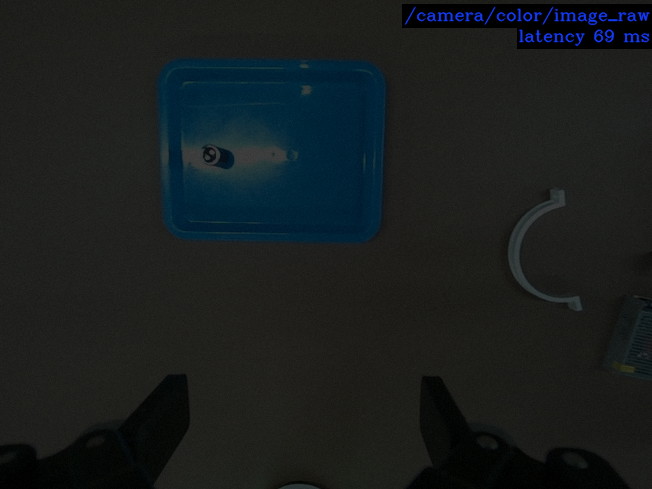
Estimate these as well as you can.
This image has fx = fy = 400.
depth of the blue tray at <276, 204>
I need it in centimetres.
It's about 62.4 cm away.
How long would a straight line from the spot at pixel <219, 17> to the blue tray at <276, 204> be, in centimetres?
My estimate is 28.8 cm.
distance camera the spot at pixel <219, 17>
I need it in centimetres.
Somewhere near 58.2 cm.
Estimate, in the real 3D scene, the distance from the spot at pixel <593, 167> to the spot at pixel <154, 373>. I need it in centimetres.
approx 79.2 cm
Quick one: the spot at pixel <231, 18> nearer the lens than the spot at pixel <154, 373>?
Yep.
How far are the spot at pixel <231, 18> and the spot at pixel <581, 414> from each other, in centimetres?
86.4 cm or so.
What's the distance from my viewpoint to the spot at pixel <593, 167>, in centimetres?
About 61.2 cm.
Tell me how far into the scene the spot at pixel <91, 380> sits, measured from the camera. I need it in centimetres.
Approximately 67.6 cm.
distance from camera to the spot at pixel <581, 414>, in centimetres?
I'd estimate 68.1 cm.
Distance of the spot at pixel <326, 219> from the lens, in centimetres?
The spot at pixel <326, 219> sits about 62.7 cm away.
